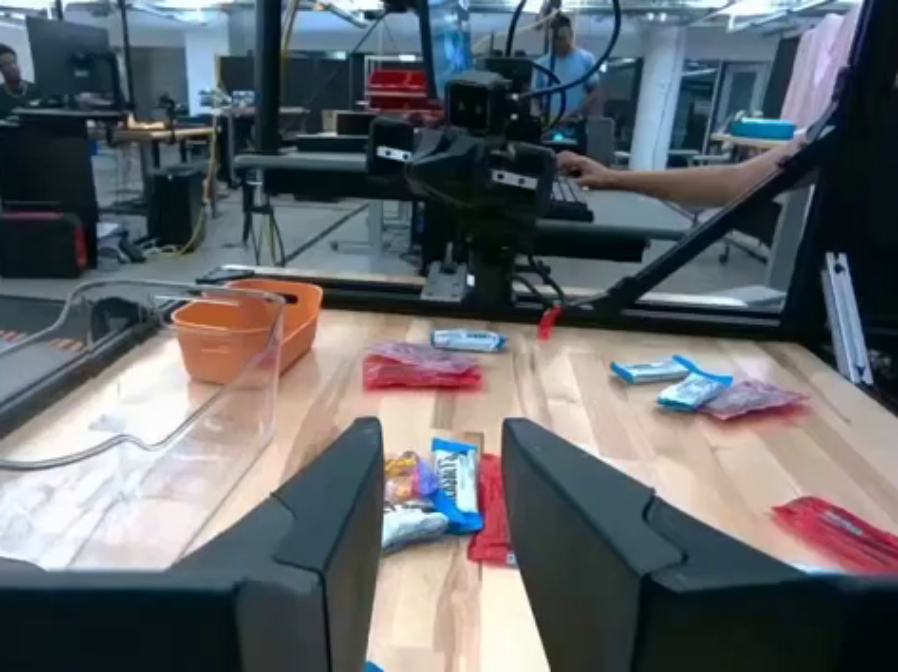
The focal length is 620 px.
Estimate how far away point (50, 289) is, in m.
3.74
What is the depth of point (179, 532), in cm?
36.5
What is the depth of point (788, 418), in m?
0.53
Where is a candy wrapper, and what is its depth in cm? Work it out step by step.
Position in the image: (403, 365)
Endpoints: (363, 365), (475, 363)
Apparent span = sqrt((475 - 363)^2 + (365 - 363)^2) = 112 px
True span: about 11.0 cm
Depth = focal length * true span / apparent span = 620 * 11.0 / 112 = 60.9 cm
